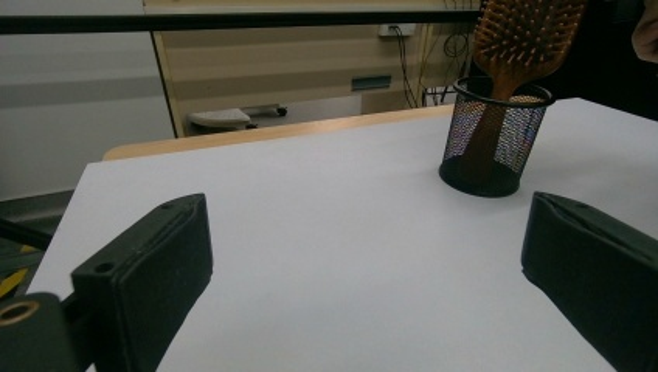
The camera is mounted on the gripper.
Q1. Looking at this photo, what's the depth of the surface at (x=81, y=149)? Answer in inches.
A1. 49.4

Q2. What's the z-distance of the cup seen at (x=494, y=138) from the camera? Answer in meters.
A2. 0.307

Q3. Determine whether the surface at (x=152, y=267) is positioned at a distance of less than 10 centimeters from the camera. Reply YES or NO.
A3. YES

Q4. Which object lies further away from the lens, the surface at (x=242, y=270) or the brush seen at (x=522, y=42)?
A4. brush seen at (x=522, y=42)

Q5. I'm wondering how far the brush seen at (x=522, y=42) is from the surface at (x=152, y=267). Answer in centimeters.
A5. 36.1

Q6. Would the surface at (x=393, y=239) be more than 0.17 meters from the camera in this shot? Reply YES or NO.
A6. YES

